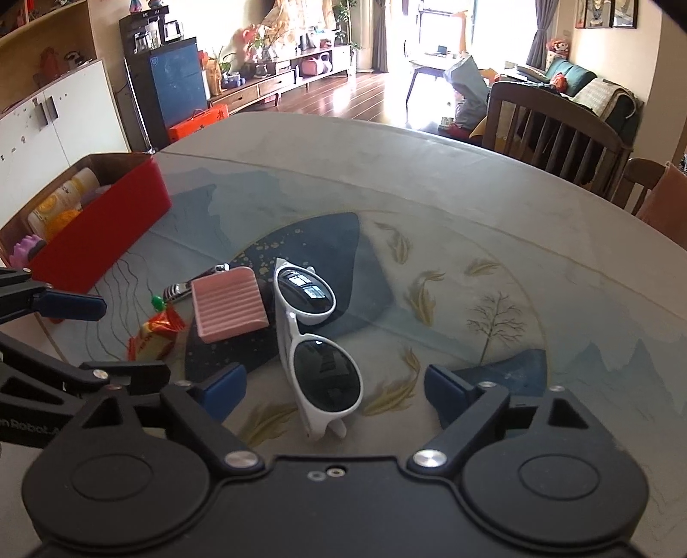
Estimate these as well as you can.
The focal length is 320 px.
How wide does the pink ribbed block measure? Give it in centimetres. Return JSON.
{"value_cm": 4.3}
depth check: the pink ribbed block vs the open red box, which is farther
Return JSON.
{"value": "open red box"}
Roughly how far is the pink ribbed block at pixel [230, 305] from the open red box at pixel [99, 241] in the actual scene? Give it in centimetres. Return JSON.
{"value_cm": 16.4}
